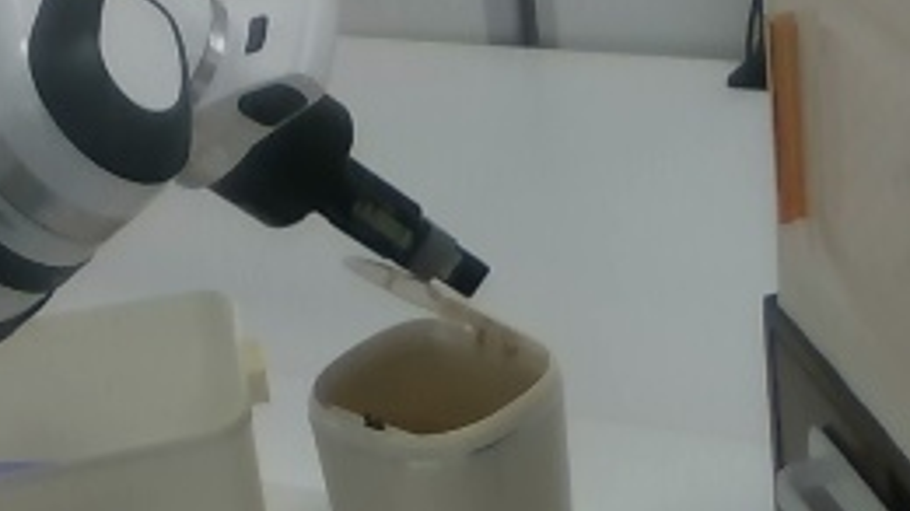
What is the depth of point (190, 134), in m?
1.023
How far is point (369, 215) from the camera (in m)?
1.088
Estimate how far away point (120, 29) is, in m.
0.931
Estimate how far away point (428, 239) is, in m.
1.094
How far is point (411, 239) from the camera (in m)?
1.081
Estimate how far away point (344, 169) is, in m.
1.075
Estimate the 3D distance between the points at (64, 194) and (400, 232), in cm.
21.4
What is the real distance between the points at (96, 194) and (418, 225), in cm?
20.7
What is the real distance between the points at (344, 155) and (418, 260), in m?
0.067
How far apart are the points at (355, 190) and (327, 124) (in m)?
0.037
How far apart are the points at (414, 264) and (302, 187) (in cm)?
7.3
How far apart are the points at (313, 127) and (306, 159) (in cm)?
1.6
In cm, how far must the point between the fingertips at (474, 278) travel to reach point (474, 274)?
1.7
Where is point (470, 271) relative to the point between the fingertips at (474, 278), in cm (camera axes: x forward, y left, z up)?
-2.0, 0.2, 0.2
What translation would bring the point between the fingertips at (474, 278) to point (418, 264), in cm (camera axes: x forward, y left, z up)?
-7.9, 3.0, -0.2
